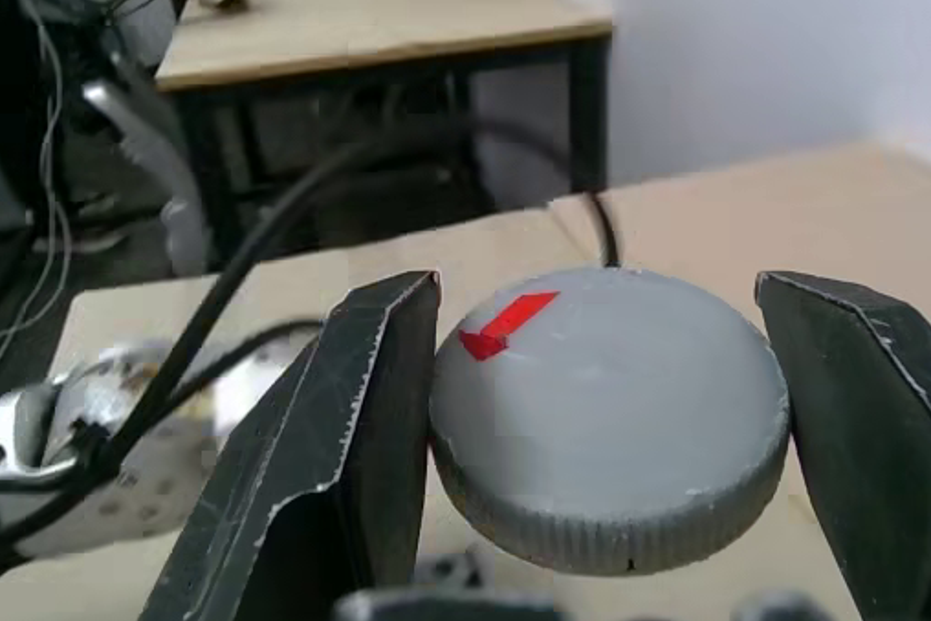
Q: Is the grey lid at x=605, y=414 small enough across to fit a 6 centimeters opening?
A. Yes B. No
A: A. Yes
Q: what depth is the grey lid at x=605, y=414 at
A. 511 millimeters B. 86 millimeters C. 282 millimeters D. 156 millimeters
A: B. 86 millimeters
